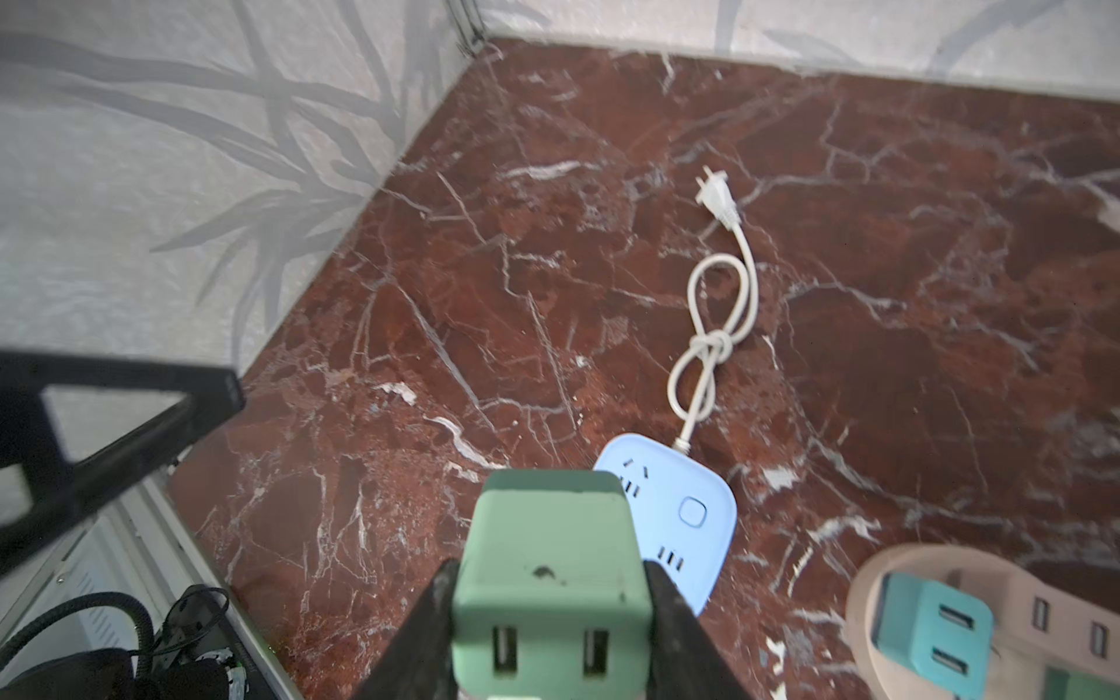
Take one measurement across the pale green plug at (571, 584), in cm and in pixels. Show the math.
Real size: about 3.9 cm
Opposite edges: (456, 583), (647, 586)
Size in the image = sqrt((647 - 456)^2 + (586 - 583)^2) = 191 px
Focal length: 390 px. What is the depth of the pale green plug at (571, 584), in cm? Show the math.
Distance = focal length * real size / size in the image = 390 * 3.9 / 191 = 8.0 cm
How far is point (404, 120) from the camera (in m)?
0.615
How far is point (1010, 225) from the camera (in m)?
0.297
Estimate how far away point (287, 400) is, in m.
0.448
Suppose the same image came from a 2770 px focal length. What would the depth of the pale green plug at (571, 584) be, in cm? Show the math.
Distance = focal length * real size / size in the image = 2770 * 3.9 / 191 = 56.6 cm
